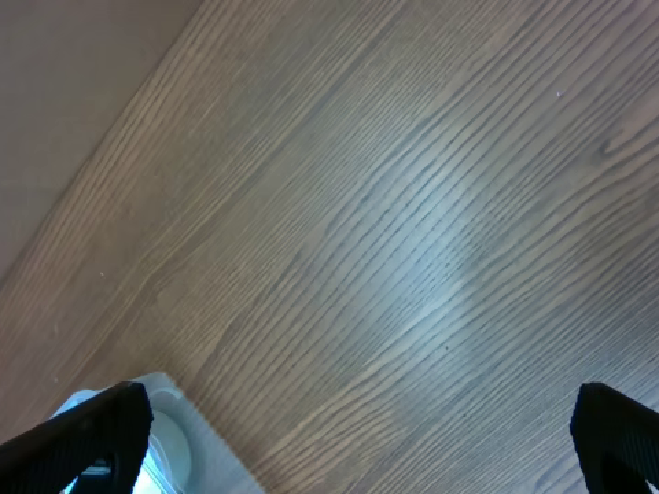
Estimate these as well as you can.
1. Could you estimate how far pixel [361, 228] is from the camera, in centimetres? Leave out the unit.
40.6
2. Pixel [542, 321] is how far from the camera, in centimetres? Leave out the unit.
35.4
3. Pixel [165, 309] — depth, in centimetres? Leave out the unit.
48.7
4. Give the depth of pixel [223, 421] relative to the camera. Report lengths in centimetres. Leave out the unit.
46.8
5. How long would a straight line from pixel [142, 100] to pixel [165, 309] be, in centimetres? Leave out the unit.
22.5
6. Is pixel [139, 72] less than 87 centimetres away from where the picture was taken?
yes
